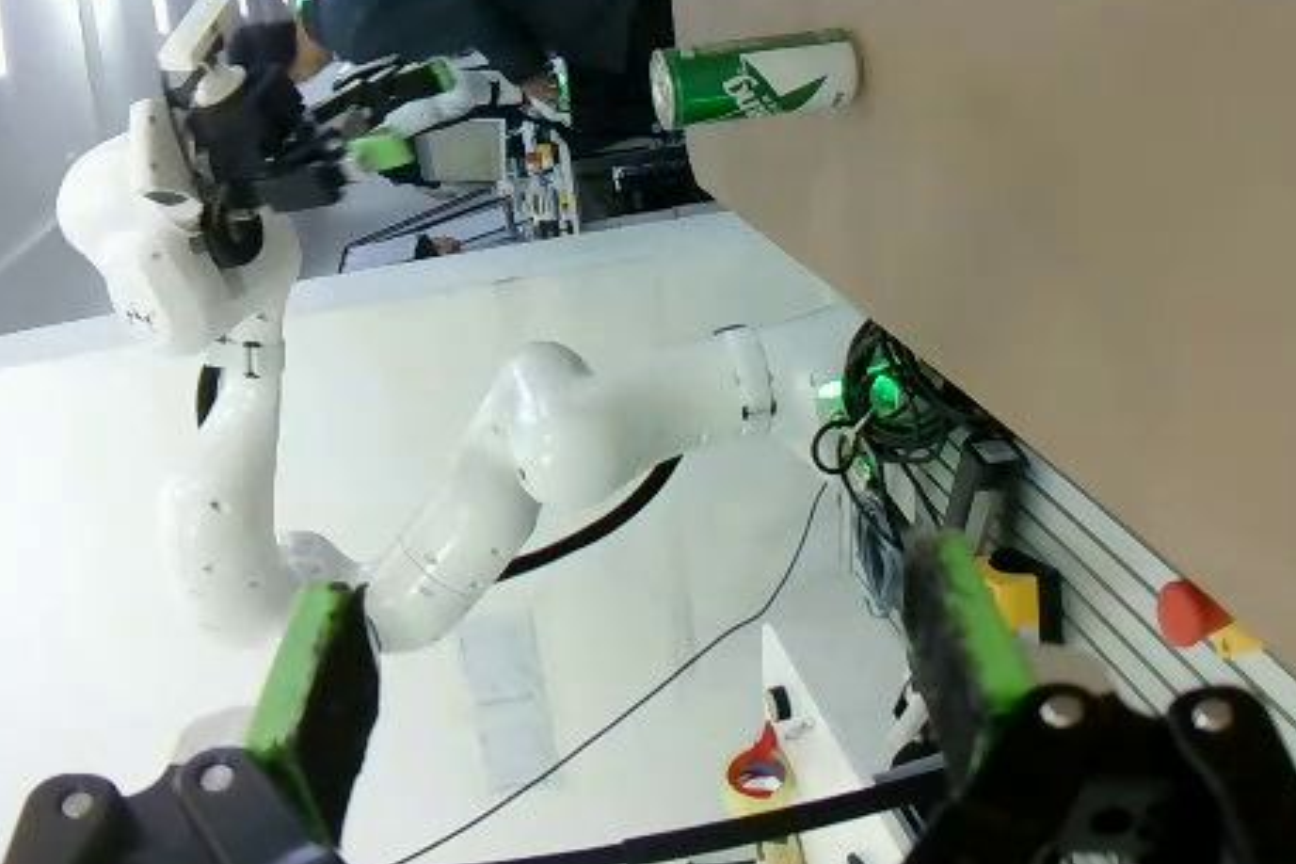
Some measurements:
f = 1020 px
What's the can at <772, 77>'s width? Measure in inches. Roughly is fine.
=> Close to 2 inches.
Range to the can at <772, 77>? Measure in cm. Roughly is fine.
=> I'd estimate 64 centimeters.
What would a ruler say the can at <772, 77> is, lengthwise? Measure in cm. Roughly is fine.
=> I'd guess 14 centimeters.
